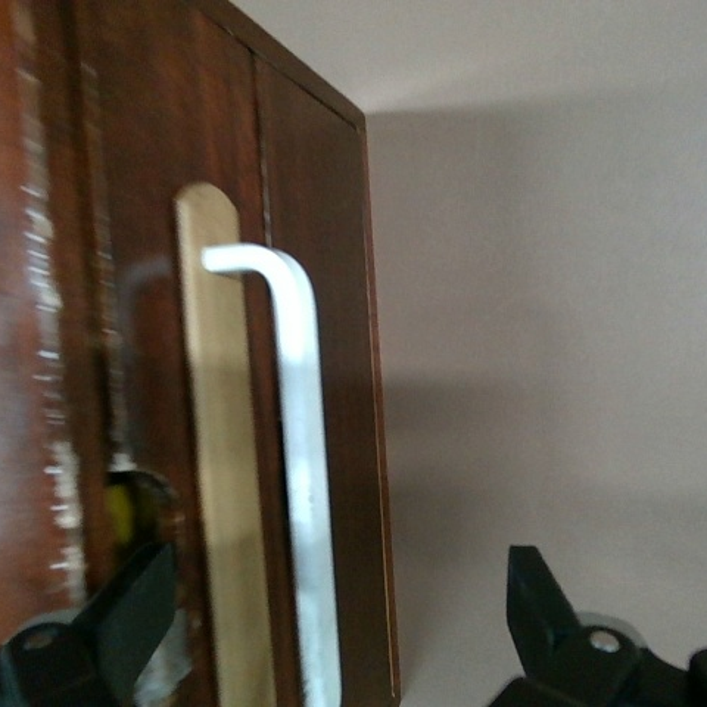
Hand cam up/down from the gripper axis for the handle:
Up.
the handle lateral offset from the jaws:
1.5 centimetres to the left.
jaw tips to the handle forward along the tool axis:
1.4 centimetres.
